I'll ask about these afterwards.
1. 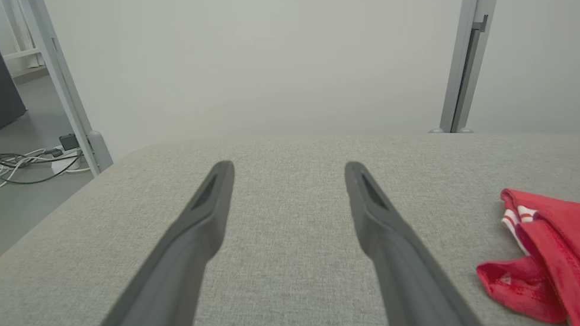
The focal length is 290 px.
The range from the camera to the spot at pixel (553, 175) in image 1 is 30.4 centimetres.
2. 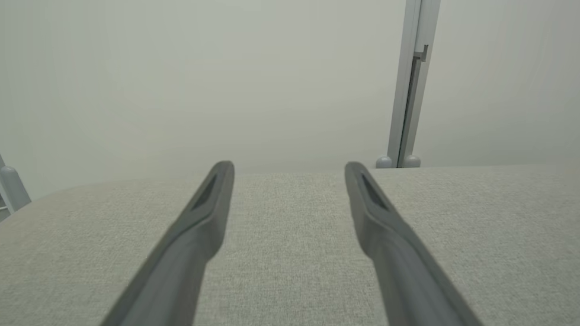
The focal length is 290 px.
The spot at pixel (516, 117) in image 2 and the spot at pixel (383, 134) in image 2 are 32.3 centimetres apart.
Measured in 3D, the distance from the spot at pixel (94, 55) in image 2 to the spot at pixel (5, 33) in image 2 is 19.9 centimetres.
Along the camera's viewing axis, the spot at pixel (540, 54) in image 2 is 59.6 centimetres out.
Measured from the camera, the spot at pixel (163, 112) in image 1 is 82.7 centimetres away.
